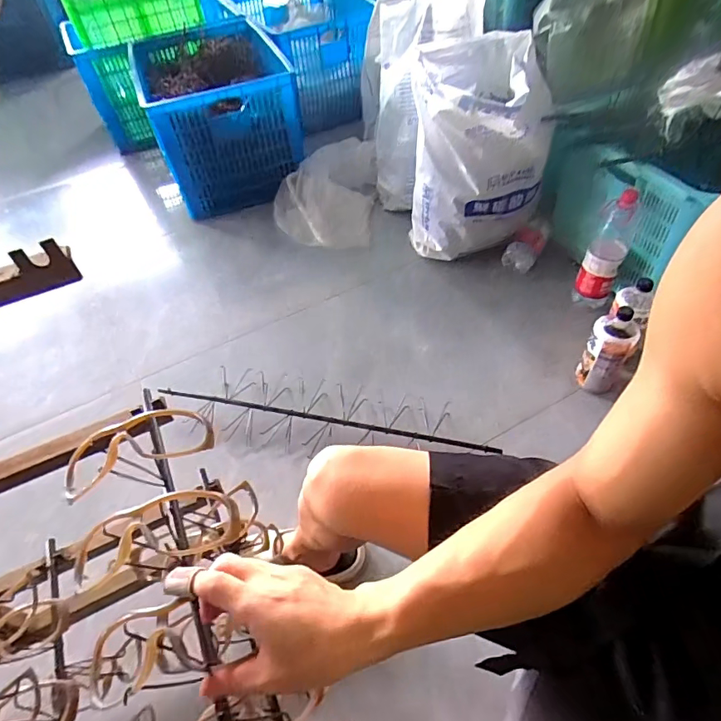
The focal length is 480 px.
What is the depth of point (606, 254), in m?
1.051
